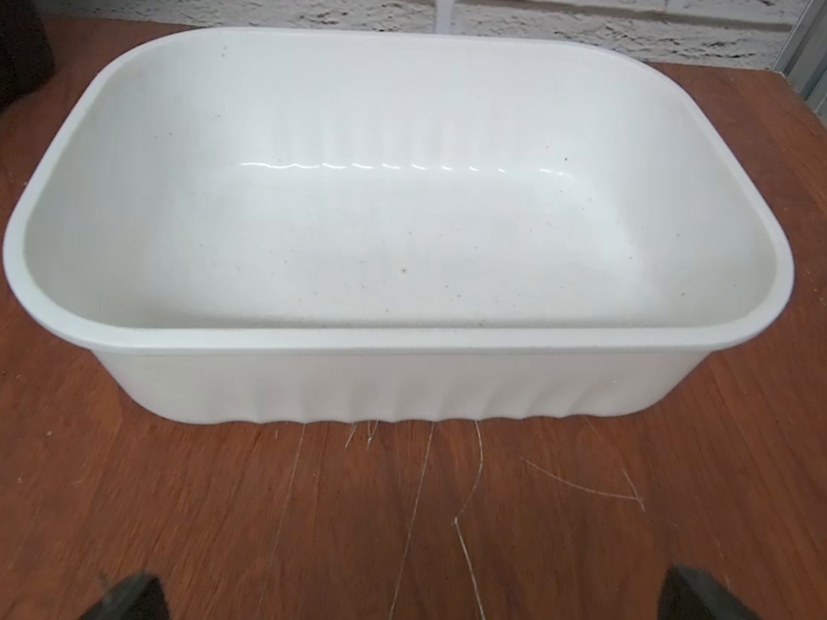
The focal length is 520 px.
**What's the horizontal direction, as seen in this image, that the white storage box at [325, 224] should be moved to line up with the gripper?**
right

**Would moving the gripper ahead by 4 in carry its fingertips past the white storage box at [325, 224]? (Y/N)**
N

